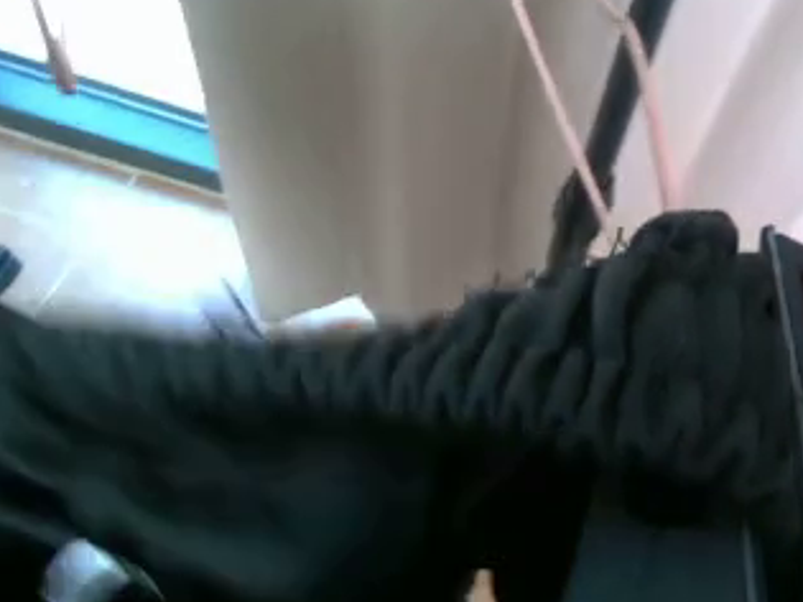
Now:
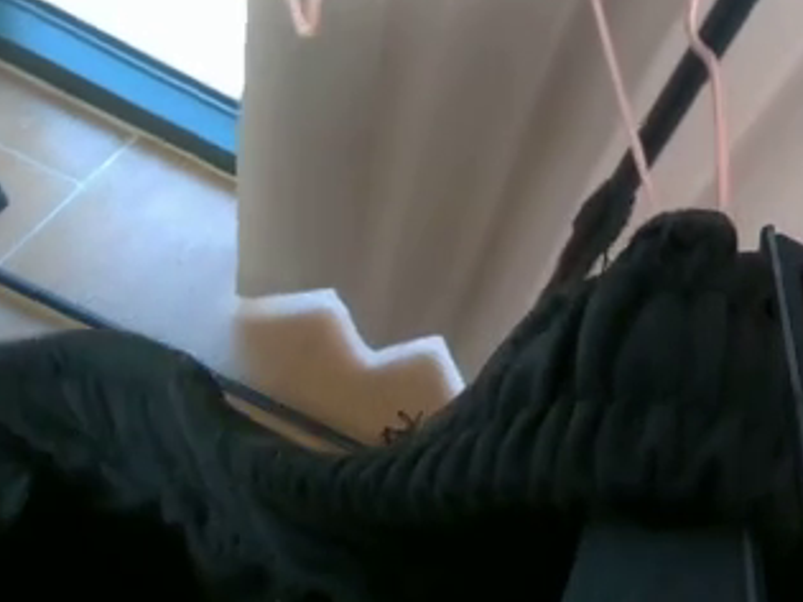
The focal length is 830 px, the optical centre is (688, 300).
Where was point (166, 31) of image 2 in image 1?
[140, 63]
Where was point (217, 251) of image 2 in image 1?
[236, 277]
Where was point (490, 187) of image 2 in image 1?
[485, 170]
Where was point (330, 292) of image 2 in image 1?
[353, 300]
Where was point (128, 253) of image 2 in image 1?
[149, 295]
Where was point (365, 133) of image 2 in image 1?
[346, 137]
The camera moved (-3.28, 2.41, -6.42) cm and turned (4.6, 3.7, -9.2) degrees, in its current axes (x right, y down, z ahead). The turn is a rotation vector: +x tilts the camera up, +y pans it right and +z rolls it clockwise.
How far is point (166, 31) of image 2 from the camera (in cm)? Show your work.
Match in image 1: (140, 63)
Lens distortion: too large to triangulate
Estimated depth ≈ 128.9 cm
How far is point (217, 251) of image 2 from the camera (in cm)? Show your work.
Match in image 1: (236, 277)
Lens distortion: small
With the camera's turn undone = (236, 277) rotated by (-4.6, -3.7, 9.2) degrees = (170, 265)
Parallax in x = 170 − 217 = -47 px
Pixels from centre = 170 − 688 = -518 px
Depth = (focal length × move right − pixels from centre × move ahead) ÷ parallax = (830 × (-3.28) − (-518) × (-6.42)) ÷ (-47) = (-2722.4 − 3325.56) ÷ (-47) = -6047.96 ÷ (-47) = 128.7 cm
